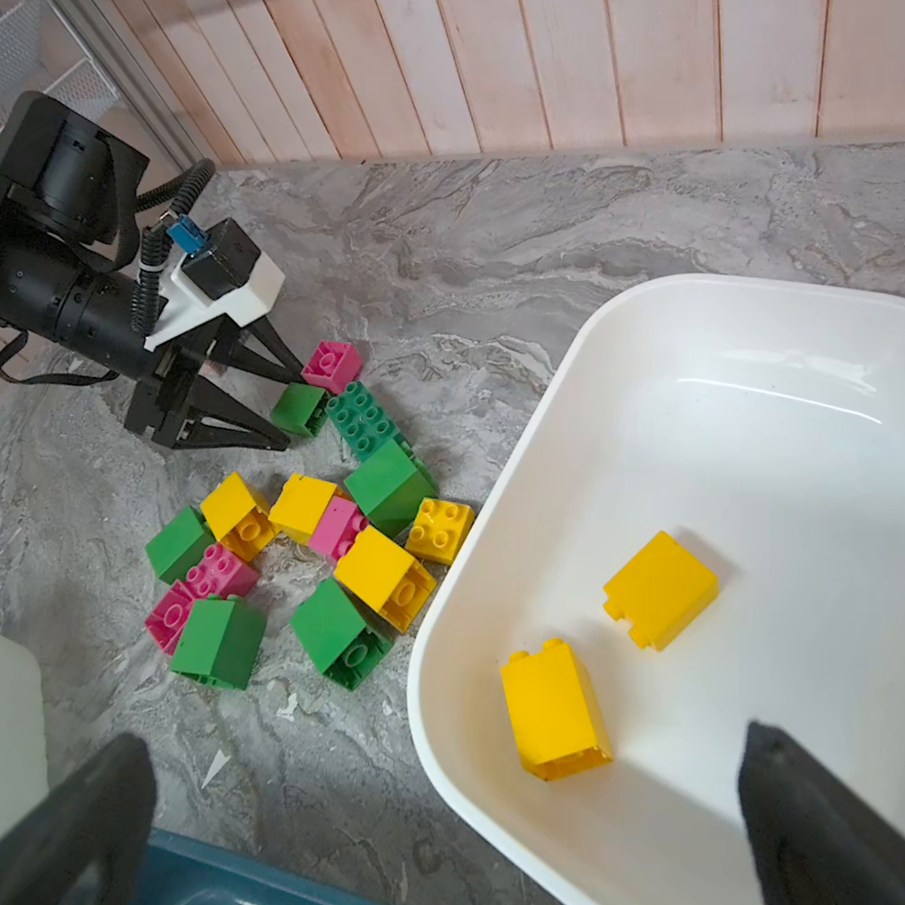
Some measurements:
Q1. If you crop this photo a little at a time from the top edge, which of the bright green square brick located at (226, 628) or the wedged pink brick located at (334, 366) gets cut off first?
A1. the wedged pink brick

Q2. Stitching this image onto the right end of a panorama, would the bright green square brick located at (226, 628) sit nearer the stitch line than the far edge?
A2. yes

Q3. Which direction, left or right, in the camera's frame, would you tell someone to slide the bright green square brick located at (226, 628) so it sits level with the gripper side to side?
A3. right

